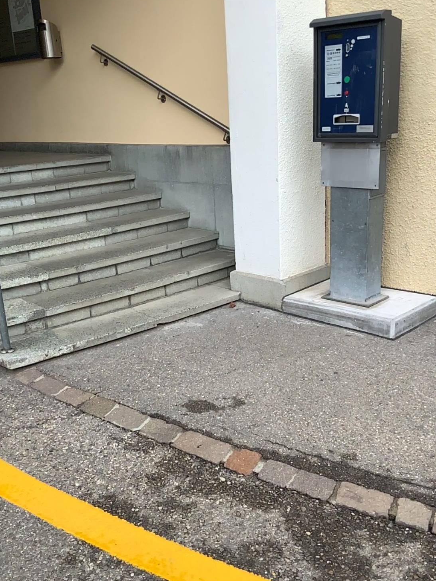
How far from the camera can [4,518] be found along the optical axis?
7.72 ft

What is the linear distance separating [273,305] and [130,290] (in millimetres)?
985

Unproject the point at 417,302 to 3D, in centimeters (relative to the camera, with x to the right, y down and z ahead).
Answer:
(126, 8, 402)

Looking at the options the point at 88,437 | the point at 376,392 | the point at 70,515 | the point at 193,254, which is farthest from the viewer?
the point at 193,254

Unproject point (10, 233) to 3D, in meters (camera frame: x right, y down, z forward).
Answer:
(-1.51, -0.41, 4.62)

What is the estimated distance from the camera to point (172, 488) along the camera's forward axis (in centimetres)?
250

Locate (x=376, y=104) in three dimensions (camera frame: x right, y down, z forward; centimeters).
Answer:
(88, -103, 355)

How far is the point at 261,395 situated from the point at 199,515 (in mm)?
927

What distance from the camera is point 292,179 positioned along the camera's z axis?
426 cm

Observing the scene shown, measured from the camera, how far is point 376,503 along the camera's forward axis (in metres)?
2.34

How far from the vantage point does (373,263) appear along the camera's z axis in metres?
3.93

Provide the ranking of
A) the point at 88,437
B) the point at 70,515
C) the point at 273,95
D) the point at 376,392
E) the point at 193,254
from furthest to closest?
the point at 193,254 > the point at 273,95 > the point at 376,392 > the point at 88,437 > the point at 70,515

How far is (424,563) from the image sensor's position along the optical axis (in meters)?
2.05

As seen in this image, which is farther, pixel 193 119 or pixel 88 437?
pixel 193 119

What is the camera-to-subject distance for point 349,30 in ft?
11.7

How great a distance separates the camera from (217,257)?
4.89 meters

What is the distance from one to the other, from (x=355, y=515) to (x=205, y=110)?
3.46 metres

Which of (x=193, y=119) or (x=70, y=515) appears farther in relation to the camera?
(x=193, y=119)

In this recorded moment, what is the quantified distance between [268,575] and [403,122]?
2867 millimetres

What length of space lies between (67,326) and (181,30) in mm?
2557

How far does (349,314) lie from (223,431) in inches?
57.5

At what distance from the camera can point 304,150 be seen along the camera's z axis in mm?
4324
